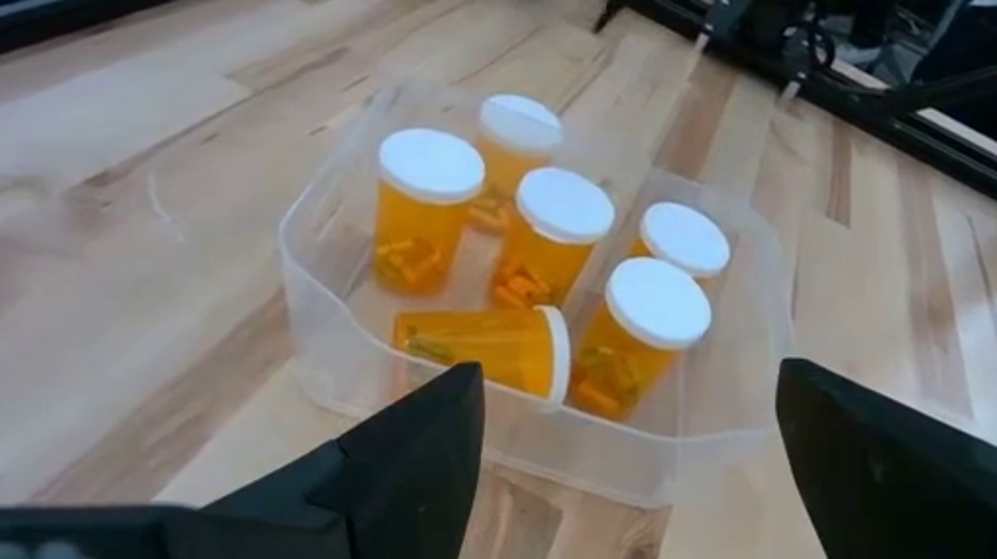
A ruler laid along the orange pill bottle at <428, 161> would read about 7.6cm.
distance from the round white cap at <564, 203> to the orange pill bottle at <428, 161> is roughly 6.0cm
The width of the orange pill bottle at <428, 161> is 3.9cm.
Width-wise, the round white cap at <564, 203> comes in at 4.4cm.
